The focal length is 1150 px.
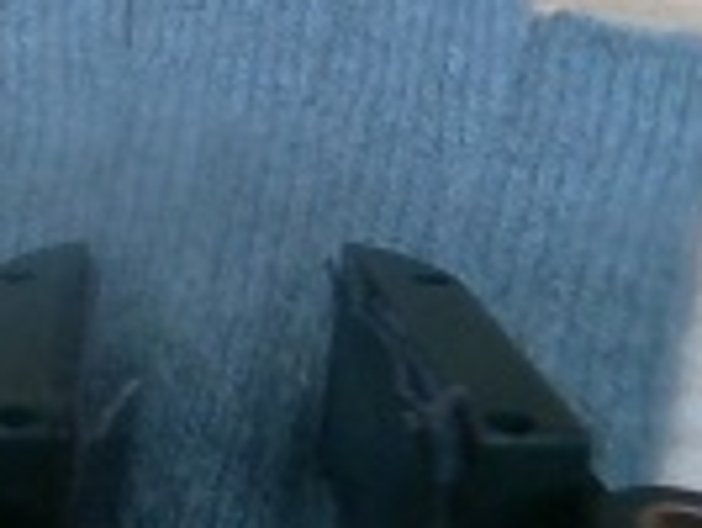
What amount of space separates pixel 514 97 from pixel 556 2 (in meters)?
0.038

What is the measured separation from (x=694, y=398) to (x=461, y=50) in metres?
0.042

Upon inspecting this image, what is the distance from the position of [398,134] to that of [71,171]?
0.103 ft

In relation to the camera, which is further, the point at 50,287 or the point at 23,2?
the point at 23,2

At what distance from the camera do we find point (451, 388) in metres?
0.077

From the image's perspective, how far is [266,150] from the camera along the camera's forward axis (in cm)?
11.0

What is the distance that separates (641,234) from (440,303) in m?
0.030

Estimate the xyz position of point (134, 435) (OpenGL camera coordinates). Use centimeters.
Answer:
(-1.8, -1.4, -9.2)

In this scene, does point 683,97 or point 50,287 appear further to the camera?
point 683,97

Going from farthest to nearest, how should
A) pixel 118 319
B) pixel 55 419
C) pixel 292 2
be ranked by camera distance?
pixel 292 2
pixel 118 319
pixel 55 419

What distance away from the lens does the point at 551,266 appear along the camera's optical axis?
0.108m

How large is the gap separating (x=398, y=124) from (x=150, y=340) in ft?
0.111

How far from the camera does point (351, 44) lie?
0.394 feet

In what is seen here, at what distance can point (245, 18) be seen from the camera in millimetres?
121

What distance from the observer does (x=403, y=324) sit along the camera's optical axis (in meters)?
0.086

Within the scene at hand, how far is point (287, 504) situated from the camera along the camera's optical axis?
94 mm

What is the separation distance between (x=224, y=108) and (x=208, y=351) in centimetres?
2.7

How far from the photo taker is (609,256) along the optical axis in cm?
11.0

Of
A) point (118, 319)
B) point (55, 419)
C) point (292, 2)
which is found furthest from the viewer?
point (292, 2)

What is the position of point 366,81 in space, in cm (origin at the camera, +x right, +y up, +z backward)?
(0.1, 1.8, -11.7)

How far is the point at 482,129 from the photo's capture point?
0.380 ft

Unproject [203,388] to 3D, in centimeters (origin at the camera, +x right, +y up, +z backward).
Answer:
(-1.3, -1.0, -9.6)

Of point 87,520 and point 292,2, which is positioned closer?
point 87,520
